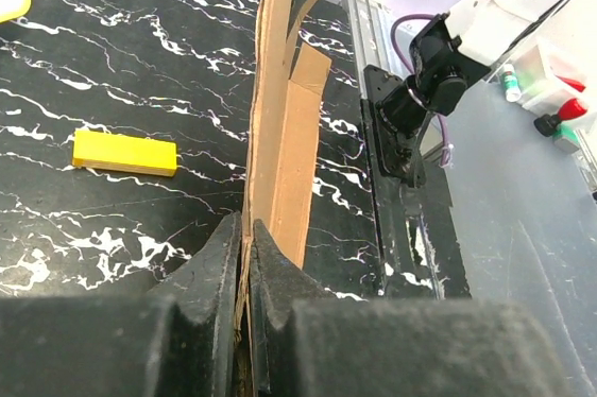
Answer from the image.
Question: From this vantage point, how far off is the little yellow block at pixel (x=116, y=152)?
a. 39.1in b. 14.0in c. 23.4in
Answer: b

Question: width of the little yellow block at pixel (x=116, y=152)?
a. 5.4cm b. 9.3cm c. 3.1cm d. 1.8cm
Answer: c

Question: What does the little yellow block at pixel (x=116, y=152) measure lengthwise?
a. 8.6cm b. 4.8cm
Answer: a

